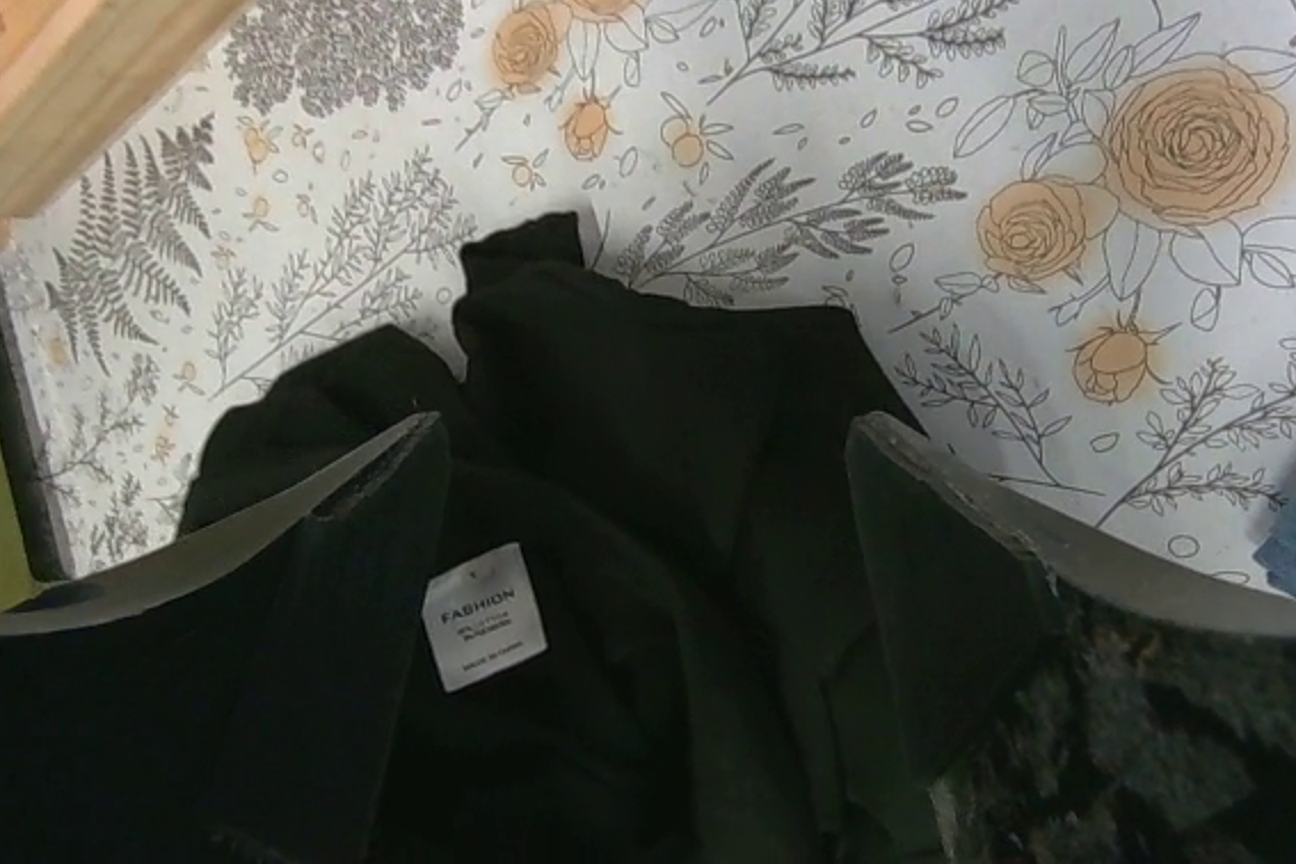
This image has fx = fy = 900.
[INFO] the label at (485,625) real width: 32 millimetres
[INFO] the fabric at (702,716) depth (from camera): 228 millimetres
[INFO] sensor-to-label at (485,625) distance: 254 millimetres
